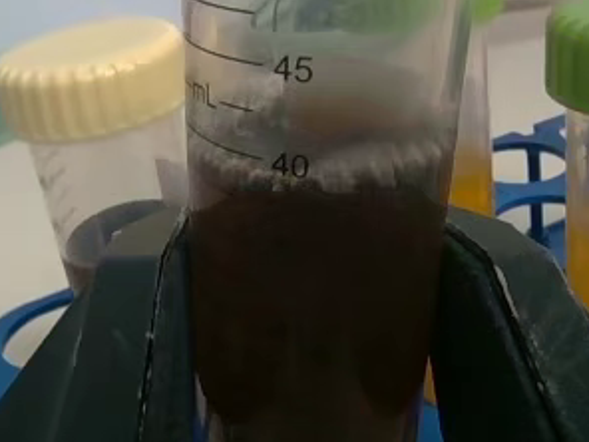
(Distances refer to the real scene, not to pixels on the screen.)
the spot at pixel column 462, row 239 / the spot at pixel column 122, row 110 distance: 7 centimetres
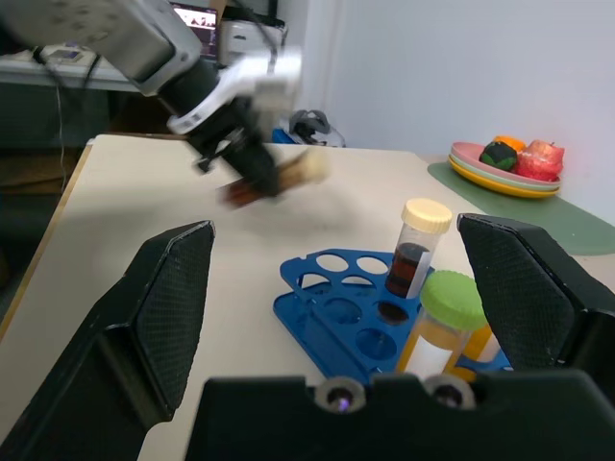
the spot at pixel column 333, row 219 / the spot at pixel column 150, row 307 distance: 42 centimetres
